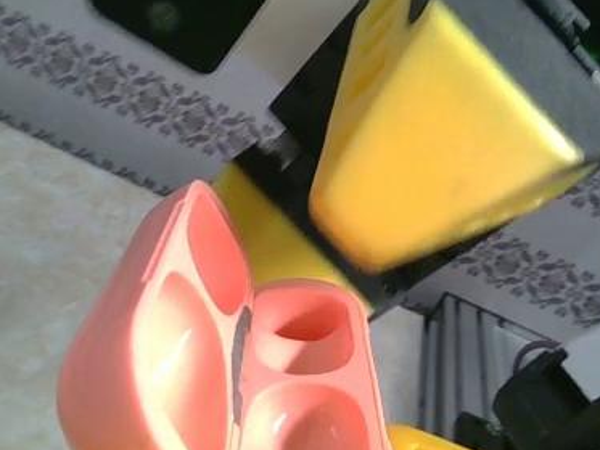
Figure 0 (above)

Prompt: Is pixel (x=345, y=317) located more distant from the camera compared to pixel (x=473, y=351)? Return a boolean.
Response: false

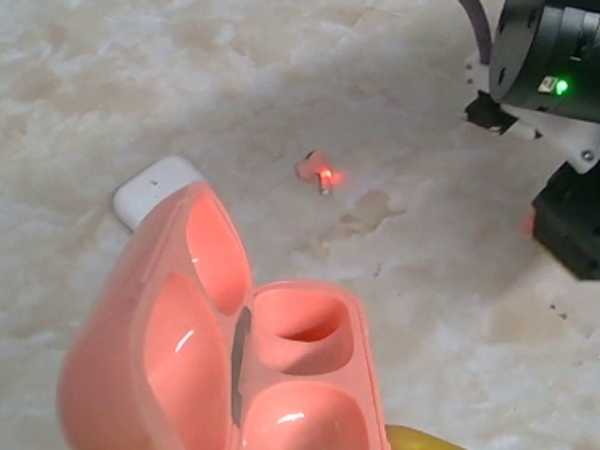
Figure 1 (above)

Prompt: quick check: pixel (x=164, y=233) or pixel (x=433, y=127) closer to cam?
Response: pixel (x=164, y=233)

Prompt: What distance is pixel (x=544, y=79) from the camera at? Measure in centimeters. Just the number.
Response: 20.8

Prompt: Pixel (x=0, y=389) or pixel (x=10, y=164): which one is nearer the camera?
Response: pixel (x=0, y=389)

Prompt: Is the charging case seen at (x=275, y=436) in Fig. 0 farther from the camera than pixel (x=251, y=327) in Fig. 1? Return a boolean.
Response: false

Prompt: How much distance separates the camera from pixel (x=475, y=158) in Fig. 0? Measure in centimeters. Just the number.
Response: 9.5

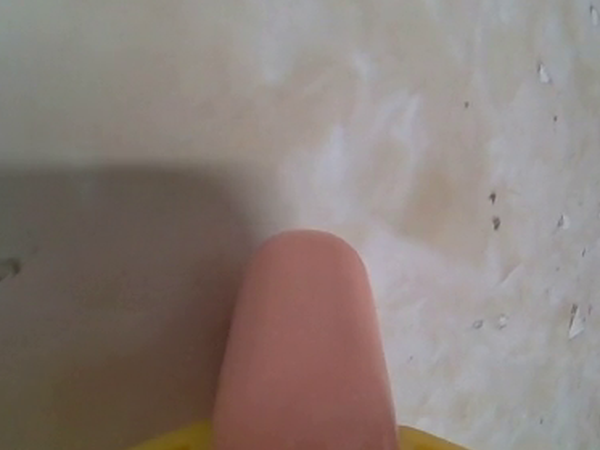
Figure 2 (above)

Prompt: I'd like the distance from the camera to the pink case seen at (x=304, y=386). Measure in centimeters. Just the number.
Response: 6.7

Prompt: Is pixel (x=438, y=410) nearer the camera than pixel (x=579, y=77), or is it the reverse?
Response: pixel (x=438, y=410)

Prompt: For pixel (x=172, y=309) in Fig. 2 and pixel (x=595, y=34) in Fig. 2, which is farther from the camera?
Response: pixel (x=595, y=34) in Fig. 2

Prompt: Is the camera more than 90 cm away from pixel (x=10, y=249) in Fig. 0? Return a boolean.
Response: false

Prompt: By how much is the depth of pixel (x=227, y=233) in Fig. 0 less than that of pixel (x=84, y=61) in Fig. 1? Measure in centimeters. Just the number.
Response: 39.9

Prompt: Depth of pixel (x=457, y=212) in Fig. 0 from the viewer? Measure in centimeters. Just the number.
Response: 9.6

